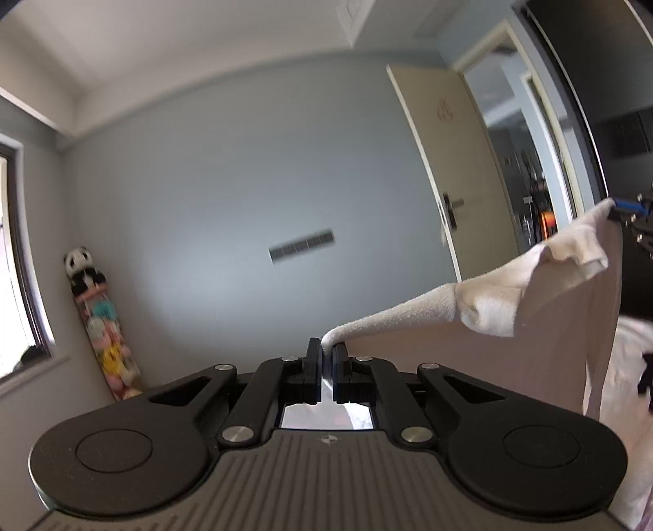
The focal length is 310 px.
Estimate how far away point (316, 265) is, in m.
2.033
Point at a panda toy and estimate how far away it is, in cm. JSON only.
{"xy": [82, 266], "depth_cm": 156.5}
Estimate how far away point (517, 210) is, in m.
4.295
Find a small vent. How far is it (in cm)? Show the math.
Pixel: (302, 244)
Endpoints: (270, 256), (334, 234)
Size in pixels = sqrt((334 - 270)^2 + (256 - 234)^2) = 68 px
Physical size ≈ 45.0 cm
Depth = focal length * physical size / size in pixels = 310 * 45.0 / 68 = 205.1 cm
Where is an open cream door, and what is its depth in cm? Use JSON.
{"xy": [453, 172], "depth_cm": 198.5}
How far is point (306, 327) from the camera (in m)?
2.023
